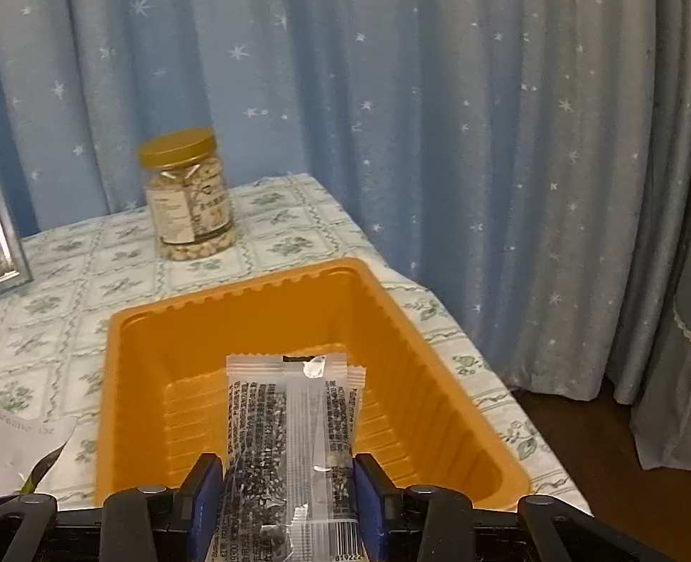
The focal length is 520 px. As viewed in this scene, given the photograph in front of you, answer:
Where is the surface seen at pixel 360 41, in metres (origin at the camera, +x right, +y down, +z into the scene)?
(0.034, -0.425, 0.880)

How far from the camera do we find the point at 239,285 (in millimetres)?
428

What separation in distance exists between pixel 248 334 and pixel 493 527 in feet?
1.19

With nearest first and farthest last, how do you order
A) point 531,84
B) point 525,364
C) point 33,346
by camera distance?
point 33,346 → point 531,84 → point 525,364

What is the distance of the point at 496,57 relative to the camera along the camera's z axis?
909 millimetres

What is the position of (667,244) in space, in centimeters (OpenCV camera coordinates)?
(77.6, -10.7, 111.4)

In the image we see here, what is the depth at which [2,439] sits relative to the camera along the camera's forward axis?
157 millimetres

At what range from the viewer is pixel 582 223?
118.9cm

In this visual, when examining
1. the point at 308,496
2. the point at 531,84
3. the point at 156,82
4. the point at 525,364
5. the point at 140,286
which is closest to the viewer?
the point at 308,496

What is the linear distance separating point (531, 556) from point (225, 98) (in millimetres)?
847

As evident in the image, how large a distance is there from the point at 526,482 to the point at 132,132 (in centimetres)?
78.7

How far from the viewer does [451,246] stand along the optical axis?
3.467 ft

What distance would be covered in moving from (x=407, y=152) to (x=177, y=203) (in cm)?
54.1

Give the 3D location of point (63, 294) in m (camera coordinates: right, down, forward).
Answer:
(-0.336, 0.010, 0.575)

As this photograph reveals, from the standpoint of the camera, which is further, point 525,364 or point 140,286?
point 525,364

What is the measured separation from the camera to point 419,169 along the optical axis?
102.2 cm

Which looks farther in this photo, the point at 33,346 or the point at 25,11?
the point at 25,11

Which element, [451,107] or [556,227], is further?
[556,227]

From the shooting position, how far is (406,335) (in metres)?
0.35

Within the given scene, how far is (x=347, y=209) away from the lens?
1.03 metres

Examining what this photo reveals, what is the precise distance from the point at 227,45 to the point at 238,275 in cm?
42.8

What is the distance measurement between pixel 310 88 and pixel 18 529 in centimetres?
87.1

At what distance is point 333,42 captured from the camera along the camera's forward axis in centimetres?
87.3
